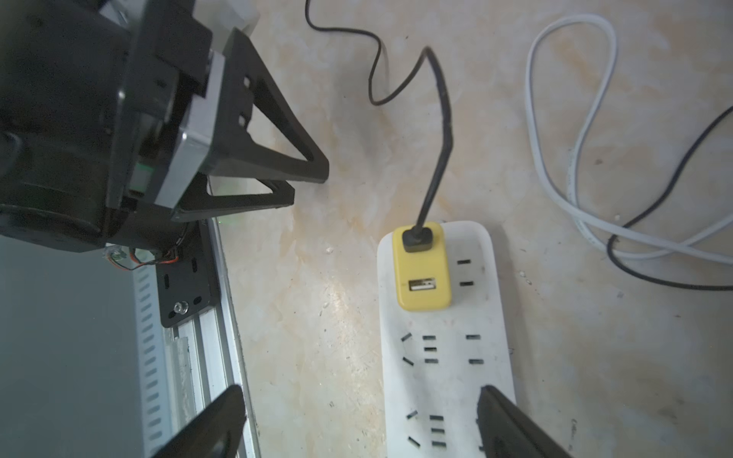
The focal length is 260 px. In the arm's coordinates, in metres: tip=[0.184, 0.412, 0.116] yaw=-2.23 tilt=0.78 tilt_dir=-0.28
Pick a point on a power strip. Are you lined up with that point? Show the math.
Power strip: at (440, 356)
Spot straight below the gripper: (404, 354)
Offset right in the picture: about 0.021 m
Offset up in the picture: about 0.000 m
Picture right, in the arm's axes = (cos(yaw), sin(yaw)) = (cos(-2.23), sin(-2.23)) = (-0.612, -0.790)
Picture up, in the arm's axes = (-sin(yaw), cos(yaw)) = (0.790, -0.612)
Move = offset right * picture right + offset up * picture up = 0.021 * (-0.612, -0.790) + 0.000 * (0.790, -0.612) = (-0.013, -0.017) m
Goal = tip + move = (0.184, 0.412) + (-0.013, -0.017) = (0.171, 0.395) m
Distance to move = sqrt((-0.013)^2 + (-0.017)^2) = 0.021 m
Lined up (within 0.02 m)? 0.021 >= 0.02, so no
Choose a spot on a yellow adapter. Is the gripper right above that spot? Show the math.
Yellow adapter: at (422, 274)
Spot straight below the gripper: (404, 354)
Offset right in the picture: about 0.019 m
Offset up in the picture: about 0.041 m
Picture right, in the arm's axes = (cos(yaw), sin(yaw)) = (cos(-2.23), sin(-2.23)) = (-0.612, -0.790)
Picture up, in the arm's axes = (-sin(yaw), cos(yaw)) = (0.790, -0.612)
Move = offset right * picture right + offset up * picture up = 0.019 * (-0.612, -0.790) + 0.041 * (0.790, -0.612) = (0.021, -0.040) m
Goal = tip + move = (0.184, 0.412) + (0.021, -0.040) = (0.205, 0.372) m
Distance to move = sqrt(0.021^2 + (-0.040)^2) = 0.045 m
Lined up (within 0.02 m)? 0.045 >= 0.02, so no
